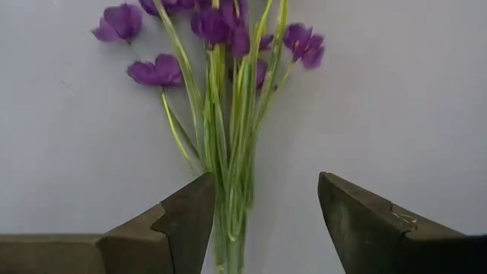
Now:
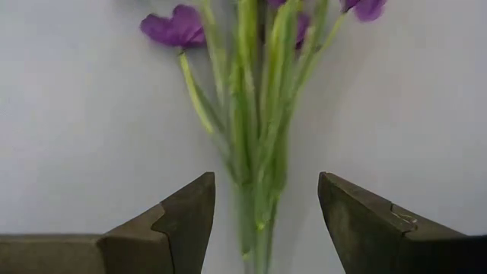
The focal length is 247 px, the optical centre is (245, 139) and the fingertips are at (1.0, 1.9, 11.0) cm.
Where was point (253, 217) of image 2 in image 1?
[226, 231]
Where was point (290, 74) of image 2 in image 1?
[252, 109]
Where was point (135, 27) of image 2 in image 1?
[122, 70]
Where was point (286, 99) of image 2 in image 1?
[251, 128]
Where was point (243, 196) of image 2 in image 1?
[217, 214]
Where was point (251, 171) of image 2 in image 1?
[223, 190]
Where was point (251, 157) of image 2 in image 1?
[223, 178]
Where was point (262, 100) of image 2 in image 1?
[230, 130]
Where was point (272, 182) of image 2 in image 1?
[240, 198]
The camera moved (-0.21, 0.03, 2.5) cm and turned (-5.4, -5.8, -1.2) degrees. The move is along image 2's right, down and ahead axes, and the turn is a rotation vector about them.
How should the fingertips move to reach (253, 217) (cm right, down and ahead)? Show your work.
Same point in image 1: (226, 231)
Lens distortion: small
Without the rotation = (226, 231) rotated by (5.4, 5.8, 1.2) degrees = (250, 205)
Disparity in y = 205 - 217 = -12 px
Pixels from centre = 205 - 139 = 66 px
Depth = (focal length × move down - pixels from centre × move ahead) / disparity = (247 × 0.03 - 66 × 2.5) / (-12) = (7.41 - 165) / (-12) = -157.59 / (-12) = 13.1 cm
Right of the camera = (x - centre x) × depth / focal length = (253 - 245) × 13.1 / 247 = 0.4 cm
Down from the camera = (y - centre y) × depth / focal length = (217 - 139) × 13.1 / 247 = 4.1 cm
Offset = (right, down, depth) - fingertips = (0.4, 4.1, 13.1) - (1.0, 1.9, 11.0) = (-0.6, 2.2, 2.1) cm
Between the fingers? no
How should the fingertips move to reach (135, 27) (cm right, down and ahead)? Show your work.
Same point in image 1: (122, 70)
Lens distortion: small, but the point shifts too little to triangulate reliably
Depth by eye ≈ 13.2 cm
Right of the camera = (x - centre x) × depth / focal length = (135 - 245) × 13.2 / 247 = -5.9 cm
Down from the camera = (y - centre y) × depth / focal length = (27 - 139) × 13.2 / 247 = -6.0 cm
Offset = (right, down, depth) - fingertips = (-5.9, -6.0, 13.2) - (1.0, 1.9, 11.0) = (-6.9, -7.9, 2.2) cm
Between the fingers? no
